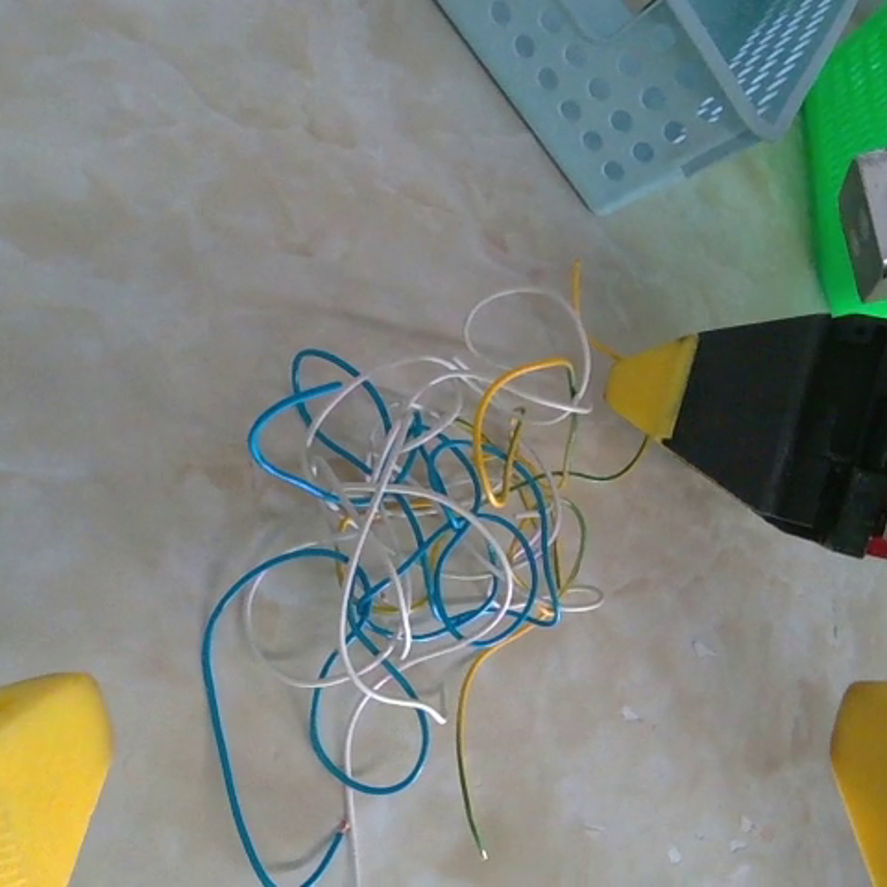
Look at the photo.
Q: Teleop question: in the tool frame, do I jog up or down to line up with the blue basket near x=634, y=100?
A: Up.
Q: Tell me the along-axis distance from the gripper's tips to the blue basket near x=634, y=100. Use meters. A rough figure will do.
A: Around 0.23 m.
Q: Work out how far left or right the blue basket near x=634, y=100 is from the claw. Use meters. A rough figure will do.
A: Right: 0.06 m.
